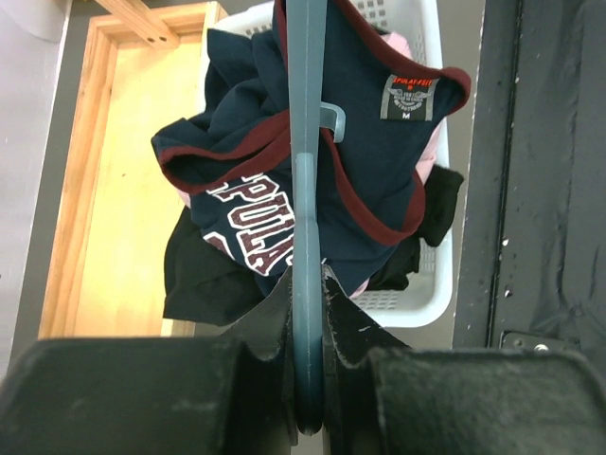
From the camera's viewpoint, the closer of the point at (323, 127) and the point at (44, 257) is the point at (323, 127).
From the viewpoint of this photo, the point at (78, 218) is 58 centimetres away.
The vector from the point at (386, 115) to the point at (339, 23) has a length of 8 centimetres.
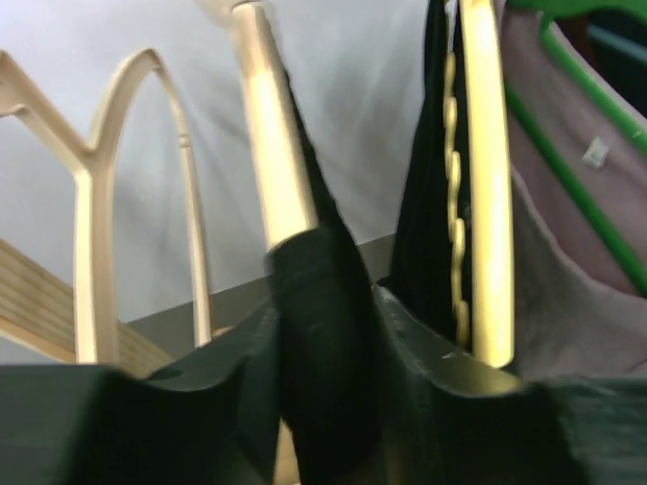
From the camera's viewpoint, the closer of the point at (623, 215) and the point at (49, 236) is the point at (623, 215).
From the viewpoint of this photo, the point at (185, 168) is 48 centimetres away.
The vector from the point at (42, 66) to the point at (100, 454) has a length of 42 centimetres.
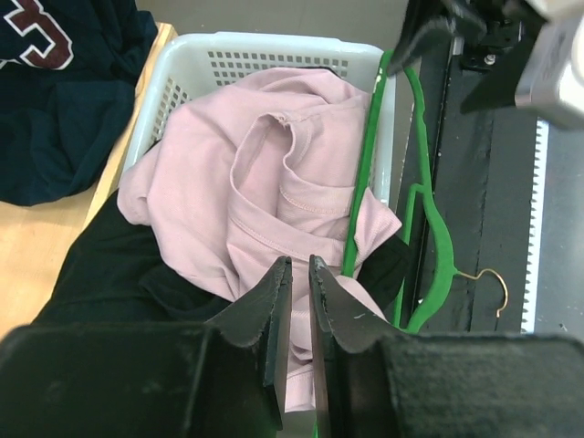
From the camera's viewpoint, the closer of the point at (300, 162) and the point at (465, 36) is the point at (465, 36).
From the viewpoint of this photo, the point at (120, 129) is 43 centimetres away.
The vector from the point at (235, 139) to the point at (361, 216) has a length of 13 centimetres.
